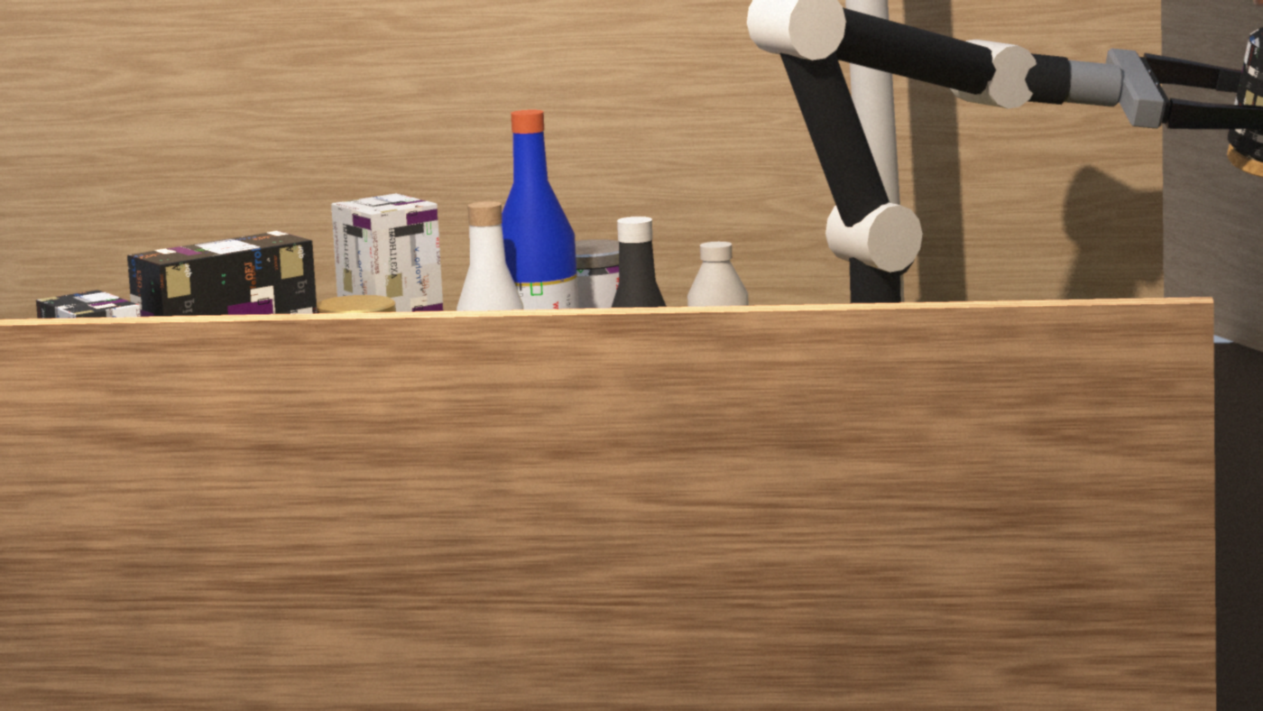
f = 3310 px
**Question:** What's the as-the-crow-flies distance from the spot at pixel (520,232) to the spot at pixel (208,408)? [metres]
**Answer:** 0.60

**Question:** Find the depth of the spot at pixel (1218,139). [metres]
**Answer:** 7.41

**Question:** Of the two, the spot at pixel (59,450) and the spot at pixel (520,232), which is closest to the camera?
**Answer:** spot at pixel (59,450)

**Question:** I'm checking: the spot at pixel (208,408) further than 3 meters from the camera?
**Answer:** no

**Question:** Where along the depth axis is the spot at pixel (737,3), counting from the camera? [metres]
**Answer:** 3.44

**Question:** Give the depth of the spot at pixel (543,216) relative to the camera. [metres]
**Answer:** 3.02

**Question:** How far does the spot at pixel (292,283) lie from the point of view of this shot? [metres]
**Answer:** 3.00

